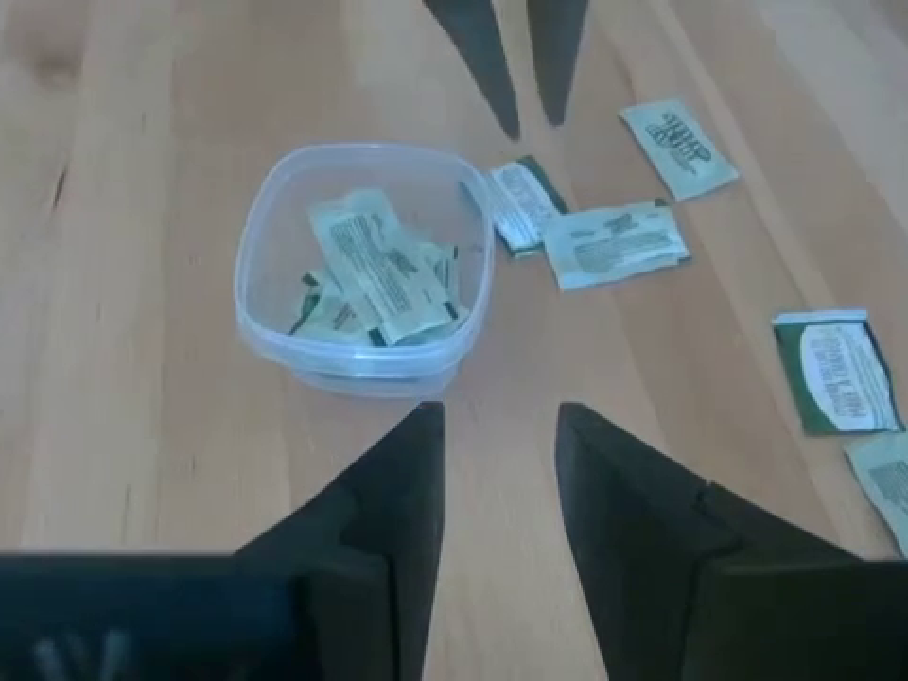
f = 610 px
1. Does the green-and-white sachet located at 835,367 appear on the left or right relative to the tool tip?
right
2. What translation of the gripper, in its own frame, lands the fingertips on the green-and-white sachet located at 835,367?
right by 14.5 cm, then down by 3.9 cm, then forward by 12.5 cm
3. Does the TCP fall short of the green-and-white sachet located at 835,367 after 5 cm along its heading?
yes
